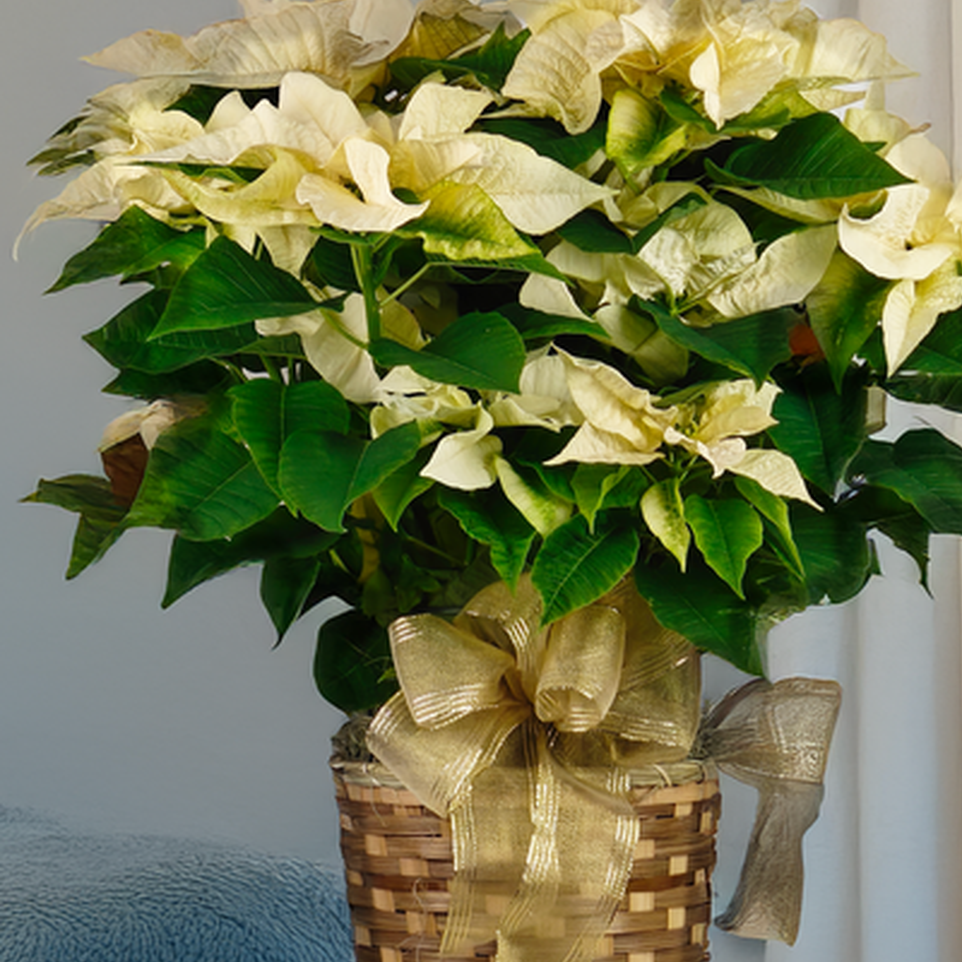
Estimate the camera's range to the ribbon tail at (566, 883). 1.28 metres
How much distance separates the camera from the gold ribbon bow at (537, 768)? 1.30 metres
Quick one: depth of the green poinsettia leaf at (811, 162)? 1.23 metres
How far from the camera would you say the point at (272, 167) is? 1.20 metres
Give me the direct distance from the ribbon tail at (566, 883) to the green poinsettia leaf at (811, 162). 0.40 metres
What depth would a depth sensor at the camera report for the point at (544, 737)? 1.31 metres
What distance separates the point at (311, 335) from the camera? 1.24 metres
